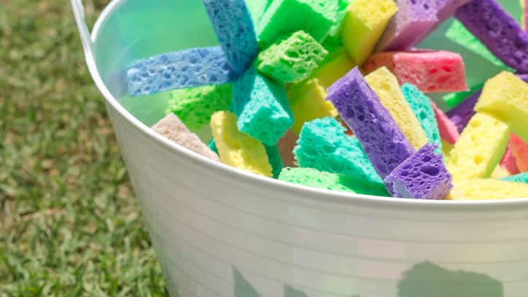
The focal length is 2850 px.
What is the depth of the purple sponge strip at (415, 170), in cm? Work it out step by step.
Endpoints: (384, 180), (451, 180)
Actual size ≈ 2.5 cm
Size in pixels = 451 - 384 = 67 px
Distance from the camera = focal length * actual size / size in pixels = 2850 * 2.5 / 67 = 106.3 cm
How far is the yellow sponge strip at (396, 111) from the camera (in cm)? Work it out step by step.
Endpoints: (374, 69), (425, 145)
Actual size ≈ 3.5 cm
Size in pixels = sqrt((425 - 374)^2 + (145 - 69)^2) = 92 px
Distance from the camera = focal length * actual size / size in pixels = 2850 * 3.5 / 92 = 108.4 cm
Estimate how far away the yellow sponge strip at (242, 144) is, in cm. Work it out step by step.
Endpoints: (211, 117), (272, 178)
Actual size ≈ 3.4 cm
Size in pixels = sqrt((272 - 211)^2 + (178 - 117)^2) = 86 px
Distance from the camera = focal length * actual size / size in pixels = 2850 * 3.4 / 86 = 112.7 cm
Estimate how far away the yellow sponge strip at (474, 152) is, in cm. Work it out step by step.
Endpoints: (494, 117), (455, 183)
Actual size ≈ 3.0 cm
Size in pixels = sqrt((494 - 455)^2 + (183 - 117)^2) = 77 px
Distance from the camera = focal length * actual size / size in pixels = 2850 * 3.0 / 77 = 111.0 cm
